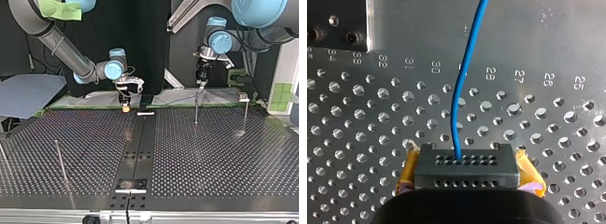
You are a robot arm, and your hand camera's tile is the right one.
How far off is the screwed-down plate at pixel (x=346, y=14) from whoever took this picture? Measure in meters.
0.199 m
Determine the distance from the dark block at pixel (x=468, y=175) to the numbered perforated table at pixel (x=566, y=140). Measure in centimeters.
12.8 cm
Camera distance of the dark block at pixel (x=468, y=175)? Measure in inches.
4.0 in
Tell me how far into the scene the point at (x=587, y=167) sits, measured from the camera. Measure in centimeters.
21.0 cm
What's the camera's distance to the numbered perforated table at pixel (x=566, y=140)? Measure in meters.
0.205 m
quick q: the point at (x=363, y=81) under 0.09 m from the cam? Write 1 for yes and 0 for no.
0
